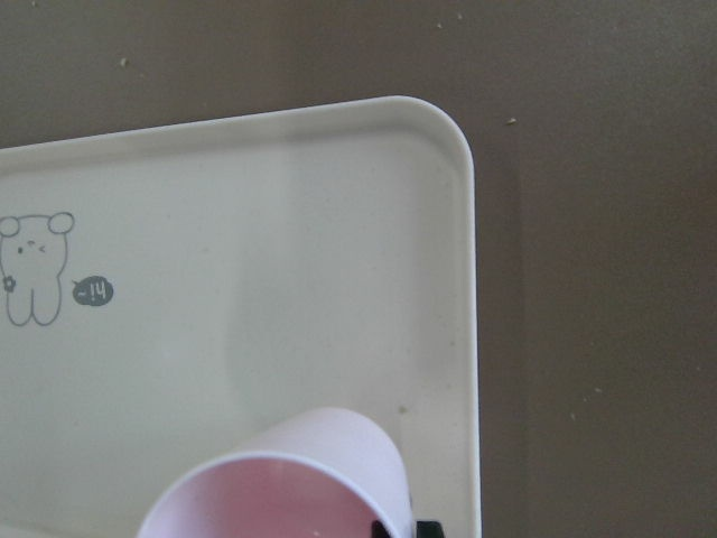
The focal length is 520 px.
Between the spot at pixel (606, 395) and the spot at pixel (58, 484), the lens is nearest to the spot at pixel (606, 395).
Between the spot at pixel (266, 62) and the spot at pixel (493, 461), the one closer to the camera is the spot at pixel (493, 461).
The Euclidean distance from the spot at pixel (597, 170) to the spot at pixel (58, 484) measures three hundred eleven millimetres.
